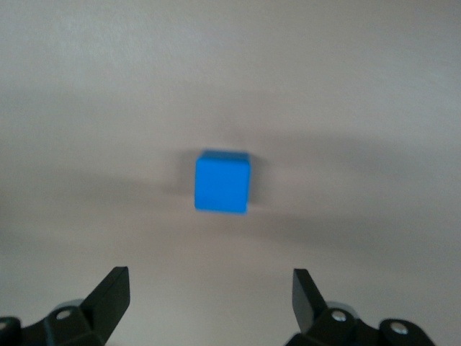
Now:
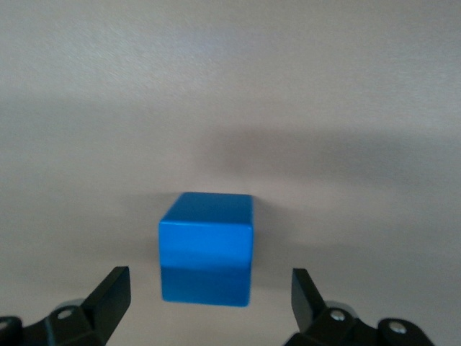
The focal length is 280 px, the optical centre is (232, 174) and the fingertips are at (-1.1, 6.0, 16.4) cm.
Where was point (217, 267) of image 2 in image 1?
[229, 191]
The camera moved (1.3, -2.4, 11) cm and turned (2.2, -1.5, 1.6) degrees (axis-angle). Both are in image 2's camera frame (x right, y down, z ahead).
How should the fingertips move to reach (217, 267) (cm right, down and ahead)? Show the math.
In image 1: (229, 191)
Lens distortion: small
With the camera's turn undone = (229, 191) rotated by (-2.2, 1.5, -1.6) degrees = (237, 202)
Parallax in y = 202 - 267 = -65 px
Pixels from centre = 202 - 174 = 28 px
Depth = (focal length * move down - pixels from centre * move ahead) / parallax = (280 * (-2.4) - 28 * 11) / (-65) = (-672 - 308) / (-65) = -980 / (-65) = 15.1 cm
Right of the camera = (x - centre x) * depth / focal length = (217 - 232) * 15.1 / 280 = -0.8 cm
Down from the camera = (y - centre y) * depth / focal length = (267 - 174) * 15.1 / 280 = 5.0 cm
From the fingertips = (right, down, depth) - fingertips = (-0.8, 5.0, 15.1) - (-1.1, 6.0, 16.4) = (0.3, -1.0, -1.3) cm
Would the fingertips close on that exact spot? maybe
